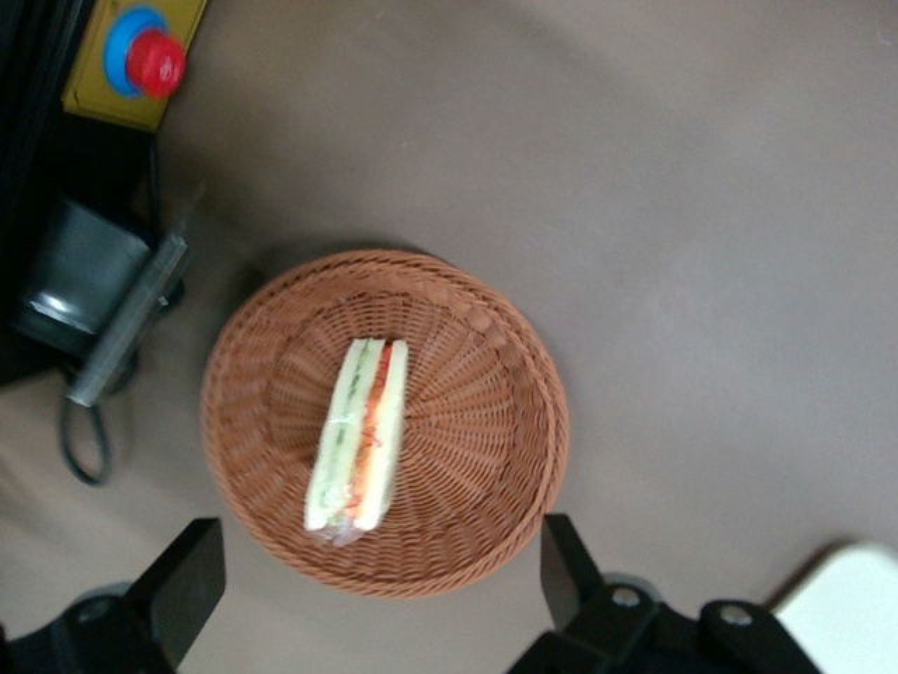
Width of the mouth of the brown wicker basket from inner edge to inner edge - 27.3 centimeters
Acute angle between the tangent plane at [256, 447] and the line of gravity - 35°
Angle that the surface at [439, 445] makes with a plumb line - 87°
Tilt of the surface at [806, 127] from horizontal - 0°
